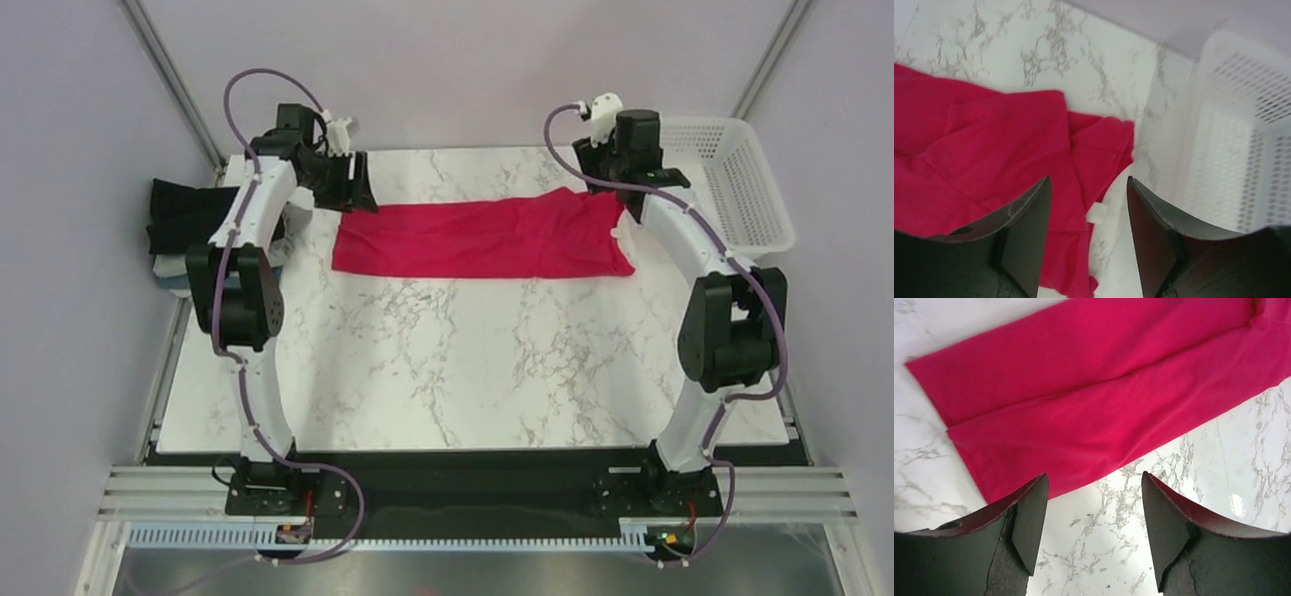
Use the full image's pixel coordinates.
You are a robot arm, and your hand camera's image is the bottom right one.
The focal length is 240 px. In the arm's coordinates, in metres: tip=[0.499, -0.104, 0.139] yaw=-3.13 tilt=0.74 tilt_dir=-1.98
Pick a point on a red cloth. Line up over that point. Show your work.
Red cloth: at (1099, 391)
Where the gripper would land: (1055, 442)
Gap right in the image ~ 0.047 m
Gap up in the image ~ 0.052 m
Image right, in the arm's axes = (cos(yaw), sin(yaw)) = (cos(-3.13), sin(-3.13)) = (-1.000, -0.012)
Image up, in the arm's axes = (-sin(yaw), cos(yaw)) = (0.012, -1.000)
Move = gap right * image right + gap up * image up = 0.047 * (-1.000, -0.012) + 0.052 * (0.012, -1.000) = (-0.046, -0.053) m
Target = tip + move = (0.499, -0.104) + (-0.046, -0.053) = (0.453, -0.157) m
Distance to move = sqrt((-0.046)**2 + (-0.053)**2) = 0.070 m
Lined up already (within 0.02 m)? 0.070 >= 0.02, so no
